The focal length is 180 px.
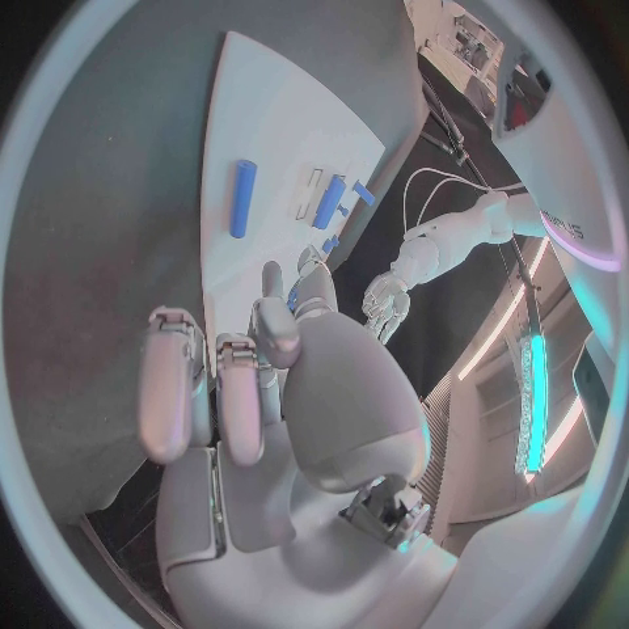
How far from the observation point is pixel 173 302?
0.13 m

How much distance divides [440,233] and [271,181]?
411 mm

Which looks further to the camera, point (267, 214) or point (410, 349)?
point (410, 349)

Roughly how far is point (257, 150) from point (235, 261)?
0.10 metres

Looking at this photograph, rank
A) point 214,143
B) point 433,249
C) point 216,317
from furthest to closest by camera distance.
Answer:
point 433,249, point 216,317, point 214,143

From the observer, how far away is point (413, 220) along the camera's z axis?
2.231ft

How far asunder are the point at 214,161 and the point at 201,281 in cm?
9.1

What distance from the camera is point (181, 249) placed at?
111 millimetres

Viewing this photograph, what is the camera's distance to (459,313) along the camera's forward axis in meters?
0.86

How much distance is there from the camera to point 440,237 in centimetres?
34.0

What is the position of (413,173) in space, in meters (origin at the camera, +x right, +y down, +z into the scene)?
(0.459, -0.490, 0.596)

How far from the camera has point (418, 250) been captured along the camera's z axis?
0.35 meters

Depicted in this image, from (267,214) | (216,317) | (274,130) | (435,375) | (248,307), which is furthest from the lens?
(435,375)

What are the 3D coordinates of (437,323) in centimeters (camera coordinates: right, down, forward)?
(80.1, 4.5, 92.7)

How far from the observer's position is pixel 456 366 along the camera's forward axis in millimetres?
1861

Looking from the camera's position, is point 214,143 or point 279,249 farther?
point 279,249

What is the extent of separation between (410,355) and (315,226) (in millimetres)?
1086

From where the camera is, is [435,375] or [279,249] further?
[435,375]

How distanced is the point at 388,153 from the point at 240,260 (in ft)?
1.43

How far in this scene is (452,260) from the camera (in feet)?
1.12

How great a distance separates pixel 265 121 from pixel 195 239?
0.09 meters

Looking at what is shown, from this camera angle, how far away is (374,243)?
0.83m

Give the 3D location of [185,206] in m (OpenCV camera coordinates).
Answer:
(-0.082, -0.058, 0.094)
